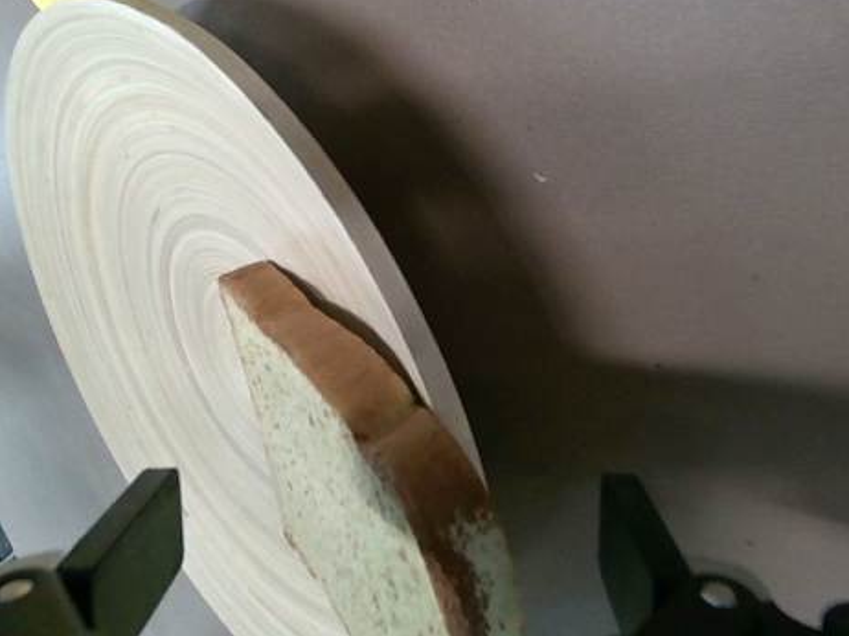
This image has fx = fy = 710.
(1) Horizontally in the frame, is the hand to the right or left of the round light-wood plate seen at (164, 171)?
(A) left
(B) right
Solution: (B)
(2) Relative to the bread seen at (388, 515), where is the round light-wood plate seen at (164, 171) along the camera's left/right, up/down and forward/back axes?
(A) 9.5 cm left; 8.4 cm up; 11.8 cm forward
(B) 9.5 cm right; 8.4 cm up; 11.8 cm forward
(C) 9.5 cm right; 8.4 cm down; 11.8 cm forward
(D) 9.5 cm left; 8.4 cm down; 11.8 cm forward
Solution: (A)
